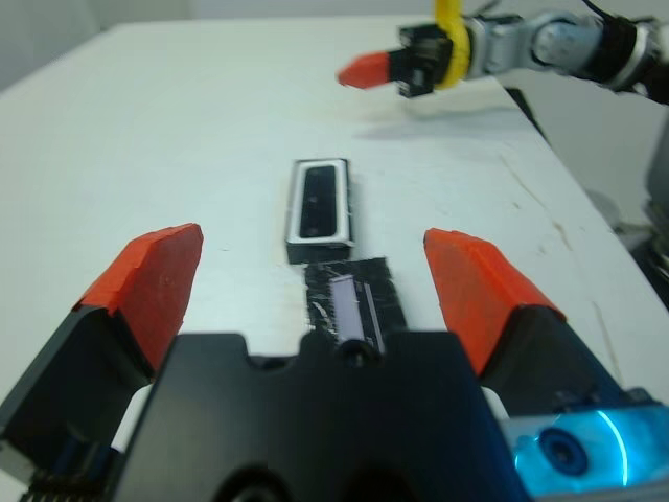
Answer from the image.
How far from point (662, 157) is the lid at pixel (350, 303)? About 306 mm.
camera to point (282, 50) distance pls About 555 mm.
120 mm: is the lid at pixel (350, 303) farther than that from the camera? Yes or no? Yes.
Checking: how far is point (304, 226) from my camera right now? About 226 mm.
Camera-to-point (249, 35) range? About 635 mm.
